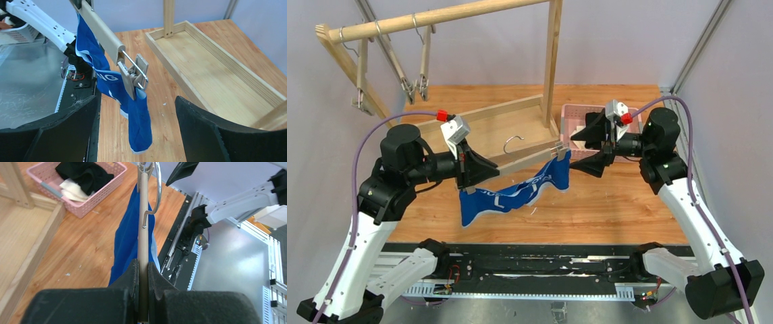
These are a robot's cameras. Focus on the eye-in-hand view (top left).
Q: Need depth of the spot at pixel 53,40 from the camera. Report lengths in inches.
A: 19.3 inches
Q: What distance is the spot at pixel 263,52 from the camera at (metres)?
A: 0.630 metres
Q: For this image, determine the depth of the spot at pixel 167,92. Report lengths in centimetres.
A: 53.7 centimetres
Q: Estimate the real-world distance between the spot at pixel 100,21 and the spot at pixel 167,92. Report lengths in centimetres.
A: 39.5 centimetres
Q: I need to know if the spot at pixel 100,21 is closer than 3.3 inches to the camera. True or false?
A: false
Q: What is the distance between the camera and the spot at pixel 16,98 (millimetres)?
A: 560 millimetres
